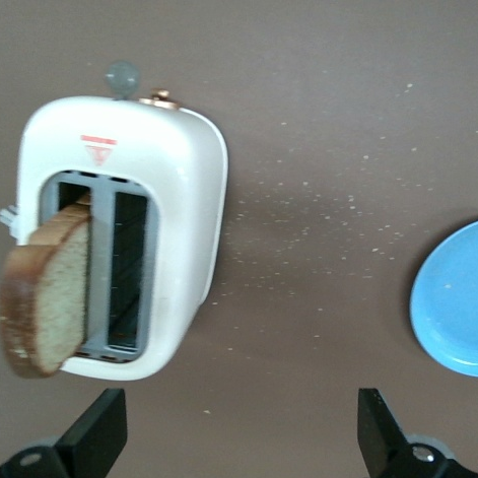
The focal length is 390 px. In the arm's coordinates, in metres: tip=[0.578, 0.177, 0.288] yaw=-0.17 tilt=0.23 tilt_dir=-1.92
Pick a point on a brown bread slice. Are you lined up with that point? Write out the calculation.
Brown bread slice: at (47, 304)
Where the gripper would land: (269, 222)
Gap right in the picture ≈ -0.132 m
Gap up in the picture ≈ 0.004 m
Picture right, in the arm's axes = (cos(yaw), sin(yaw)) = (cos(-0.17), sin(-0.17)) = (0.986, -0.169)
Picture up, in the arm's axes = (-sin(yaw), cos(yaw)) = (0.169, 0.986)
Move = gap right * picture right + gap up * picture up = -0.132 * (0.986, -0.169) + 0.004 * (0.169, 0.986) = (-0.129, 0.026) m
New position = tip + move = (0.578, 0.177) + (-0.129, 0.026) = (0.449, 0.203) m
Distance to move = sqrt((-0.129)^2 + 0.026^2) = 0.132 m
Lined up (within 0.02 m)? 0.132 >= 0.02, so no
